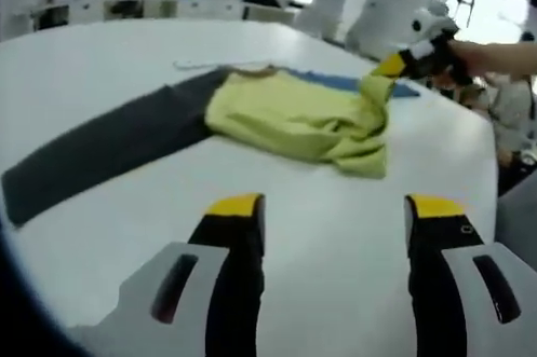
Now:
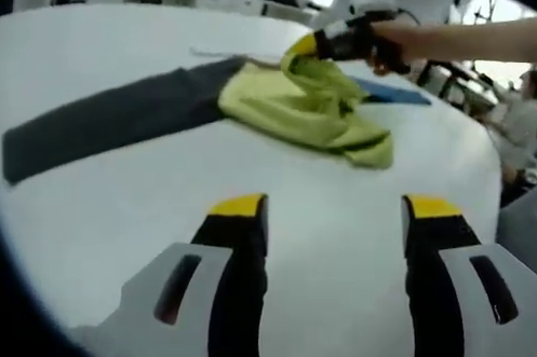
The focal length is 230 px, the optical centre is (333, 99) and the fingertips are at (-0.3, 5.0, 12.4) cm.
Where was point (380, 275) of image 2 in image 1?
[382, 279]
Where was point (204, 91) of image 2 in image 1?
[190, 108]
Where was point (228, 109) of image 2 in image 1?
[215, 126]
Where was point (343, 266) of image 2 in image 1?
[344, 274]
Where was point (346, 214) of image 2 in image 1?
[345, 223]
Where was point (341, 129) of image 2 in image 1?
[334, 140]
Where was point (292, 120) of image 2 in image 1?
[282, 132]
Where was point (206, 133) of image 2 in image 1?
[196, 153]
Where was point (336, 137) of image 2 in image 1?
[329, 148]
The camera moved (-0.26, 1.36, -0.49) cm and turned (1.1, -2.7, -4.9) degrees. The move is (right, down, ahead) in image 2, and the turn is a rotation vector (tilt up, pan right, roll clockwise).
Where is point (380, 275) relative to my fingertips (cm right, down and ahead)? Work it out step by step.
In image 1: (382, 279)
Lens distortion: too large to triangulate
Depth by eye ≈ 14.2 cm
Right of the camera ≈ 3.8 cm
Down from the camera ≈ 14.2 cm
Offset = (right, down, depth) - fingertips = (3.8, 14.2, 14.2) - (-0.3, 5.0, 12.4) = (4.1, 9.2, 1.8) cm
Between the fingers? no
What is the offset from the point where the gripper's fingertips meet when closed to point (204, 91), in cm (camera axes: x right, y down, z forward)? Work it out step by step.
In image 1: (190, 108)
Lens distortion: too large to triangulate
Depth by eye ≈ 29.0 cm
Right of the camera ≈ -18.2 cm
Down from the camera ≈ -1.2 cm
Offset = (right, down, depth) - fingertips = (-18.2, -1.2, 29.0) - (-0.3, 5.0, 12.4) = (-17.9, -6.2, 16.6) cm
Between the fingers? no
